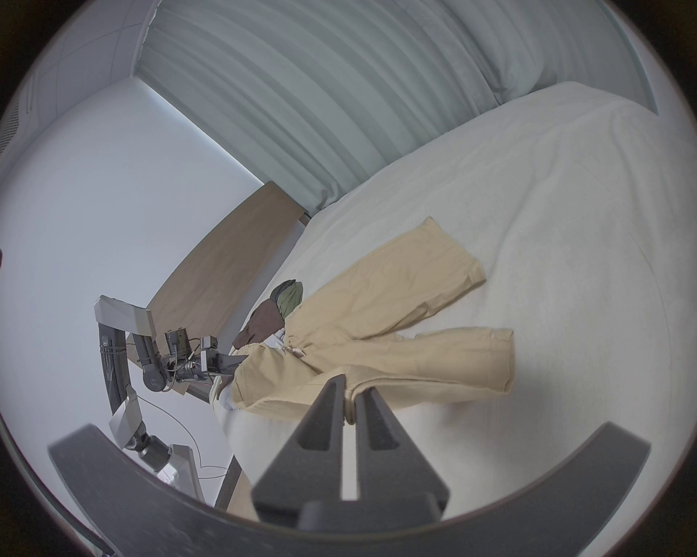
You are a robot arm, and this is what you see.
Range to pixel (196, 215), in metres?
approximately 0.994 metres
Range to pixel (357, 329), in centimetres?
approximately 30.0 centimetres
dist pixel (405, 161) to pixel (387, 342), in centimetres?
approximately 96.6 centimetres
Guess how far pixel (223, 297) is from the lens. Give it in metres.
approximately 0.952 metres
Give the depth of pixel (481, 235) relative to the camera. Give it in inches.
approximately 10.6 inches
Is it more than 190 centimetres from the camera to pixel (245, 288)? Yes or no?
no
